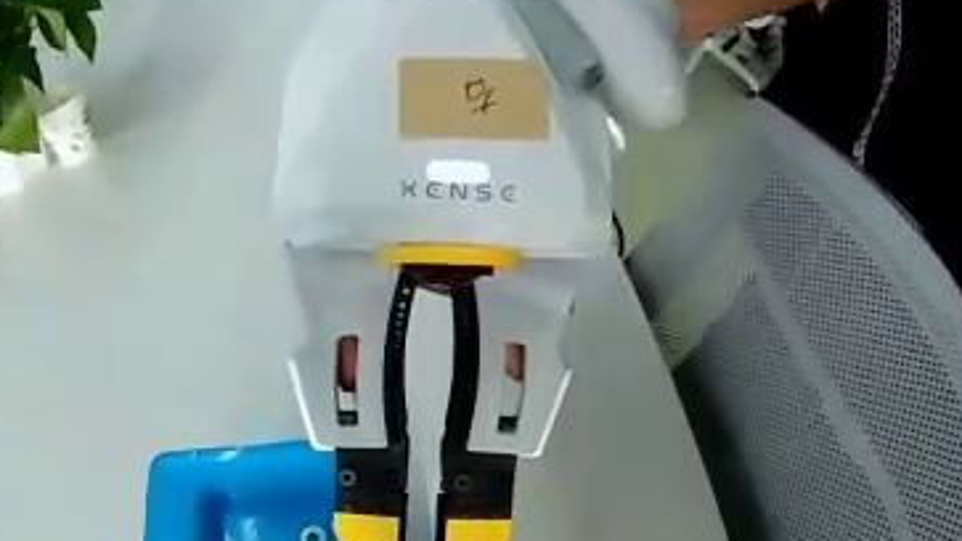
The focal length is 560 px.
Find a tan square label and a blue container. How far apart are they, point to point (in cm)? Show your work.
Tan square label: at (449, 96), depth ≈ 8.7 cm
Blue container: at (237, 515), depth ≈ 29.5 cm
Offset across the image ≈ 19.1 cm
Depth offset = 29.5 − 8.7 = 20.8 cm
Straight-line distance = √(offset across the image² + depth offset²) = √(19.1² + 20.8²) = 28.2 cm
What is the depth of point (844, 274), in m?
0.25
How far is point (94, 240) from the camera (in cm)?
45.6
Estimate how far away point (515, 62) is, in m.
0.09
